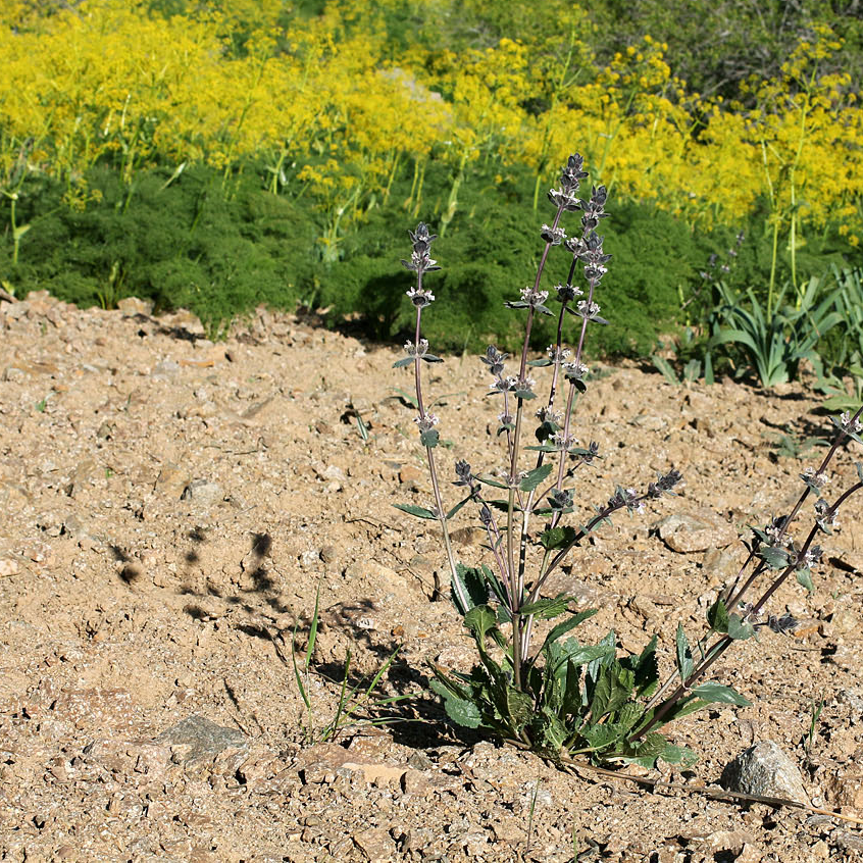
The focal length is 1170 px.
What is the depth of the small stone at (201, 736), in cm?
252.0
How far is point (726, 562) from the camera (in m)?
3.586
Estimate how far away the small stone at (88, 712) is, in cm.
258.0
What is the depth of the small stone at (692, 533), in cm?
368.8
